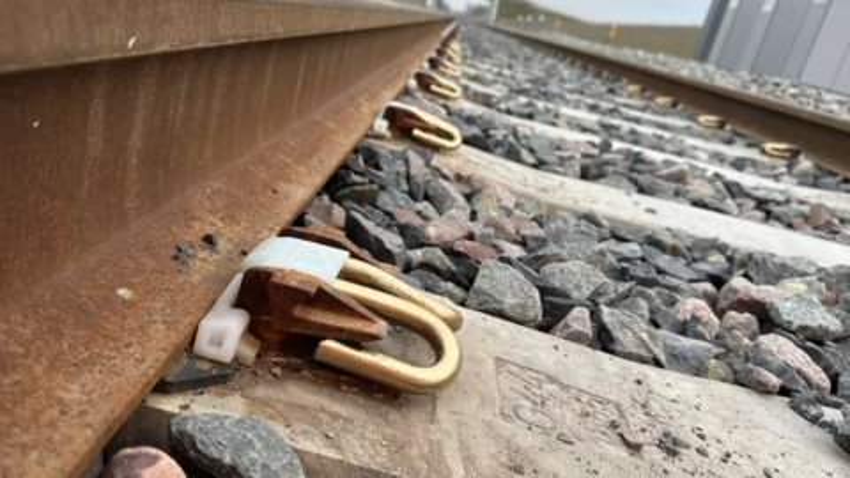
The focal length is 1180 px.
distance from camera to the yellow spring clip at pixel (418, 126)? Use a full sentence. The yellow spring clip at pixel (418, 126) is at a depth of 134.5 cm.
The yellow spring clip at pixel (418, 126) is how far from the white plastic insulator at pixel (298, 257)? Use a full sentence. The yellow spring clip at pixel (418, 126) lies at a distance from the white plastic insulator at pixel (298, 257) of about 66.6 cm.
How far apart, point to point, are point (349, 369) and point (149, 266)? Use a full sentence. In the real scene, point (349, 369) and point (149, 266) are separated by 12.9 cm, point to point.
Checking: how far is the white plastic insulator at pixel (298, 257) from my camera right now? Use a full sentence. The distance between the lens and the white plastic insulator at pixel (298, 257) is 69.7 cm.
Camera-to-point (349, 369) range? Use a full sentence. The camera is separated from point (349, 369) by 66.9 cm.
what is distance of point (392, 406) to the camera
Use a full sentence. Measured from the camera, point (392, 406) is 67.8 cm away.
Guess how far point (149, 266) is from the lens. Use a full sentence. Point (149, 266) sits 67.5 cm from the camera.
